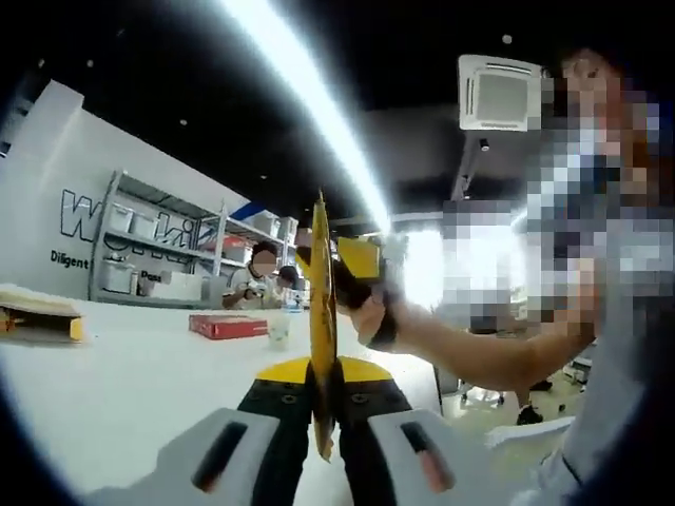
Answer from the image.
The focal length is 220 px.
### At what distance from the camera does the point at x=405, y=111 appear? Answer in a sentence.
Its depth is about 1.95m.

### the point at x=310, y=147 further than 4m from cam
No.

### Relative to the point at x=222, y=209, how far back does the point at x=231, y=266 sit? Tell me briefly.
Estimated 0.66m.

### From the camera's point of view, which is nearer: the point at x=345, y=148 or the point at x=227, y=249? Tell me briefly.
The point at x=345, y=148, by the look of it.

### Tell me how far into the scene the point at x=285, y=161 sits, measured from the camera. Answer in a sentence.
It's 2.91m away.

### How far does the point at x=310, y=147 sit from the point at x=227, y=249? Answer in a sentence.
I get 1.93m.

